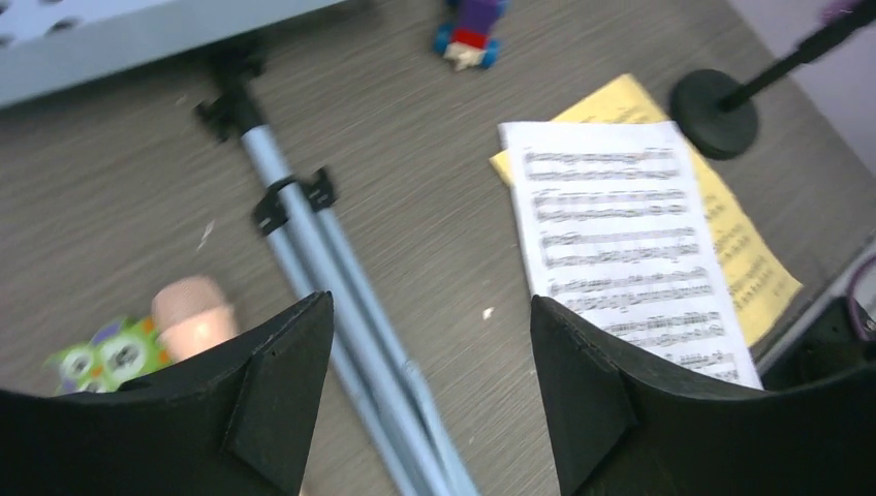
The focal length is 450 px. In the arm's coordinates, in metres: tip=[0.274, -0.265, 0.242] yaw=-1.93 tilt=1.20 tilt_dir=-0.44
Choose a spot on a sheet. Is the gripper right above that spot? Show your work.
Sheet: at (616, 238)
Where the gripper would land: (375, 356)
Offset right in the image ≈ 0.229 m
Offset up in the image ≈ 0.118 m
Image right, in the arm's axes = (cos(yaw), sin(yaw)) = (cos(-1.93), sin(-1.93)) = (-0.352, -0.936)
Image up, in the arm's axes = (-sin(yaw), cos(yaw)) = (0.936, -0.352)
Move = offset right × image right + offset up × image up = 0.229 × (-0.352, -0.936) + 0.118 × (0.936, -0.352) = (0.030, -0.256) m
Goal = tip + move = (0.274, -0.265) + (0.030, -0.256) = (0.304, -0.521) m
Length of the move = √(0.030² + (-0.256)²) = 0.258 m
Lined up (within 0.02 m)? 0.258 ≥ 0.02, so no
